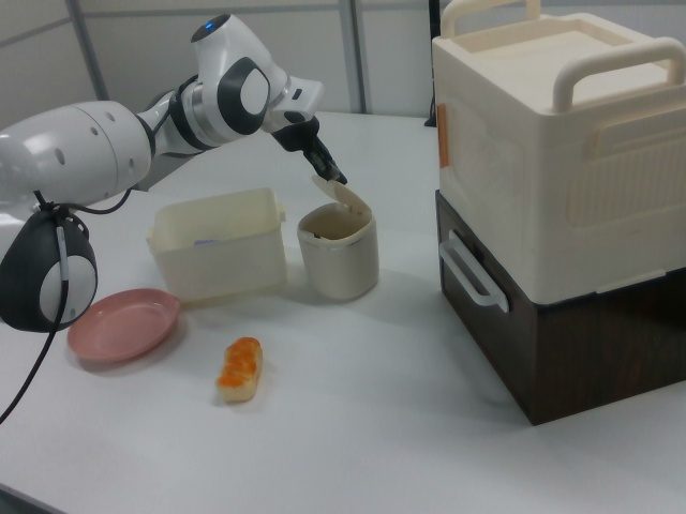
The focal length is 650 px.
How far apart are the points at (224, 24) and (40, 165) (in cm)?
38.3
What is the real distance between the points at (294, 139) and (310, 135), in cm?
2.7
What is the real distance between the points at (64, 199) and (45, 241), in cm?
7.1
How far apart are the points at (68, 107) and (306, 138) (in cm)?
41.8
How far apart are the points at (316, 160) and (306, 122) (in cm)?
6.5
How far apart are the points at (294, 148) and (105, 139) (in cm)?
40.4
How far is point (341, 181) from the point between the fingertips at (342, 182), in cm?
1.6
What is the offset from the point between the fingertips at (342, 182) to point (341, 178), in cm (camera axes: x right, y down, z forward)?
-0.2, -0.5, -2.3
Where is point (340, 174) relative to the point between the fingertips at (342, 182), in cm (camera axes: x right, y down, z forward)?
-0.4, -1.3, -2.0
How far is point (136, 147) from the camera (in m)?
0.727
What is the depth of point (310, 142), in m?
1.054
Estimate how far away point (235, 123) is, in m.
0.896
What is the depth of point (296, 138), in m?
1.041
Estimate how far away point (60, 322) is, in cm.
62.8
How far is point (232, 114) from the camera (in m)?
0.888
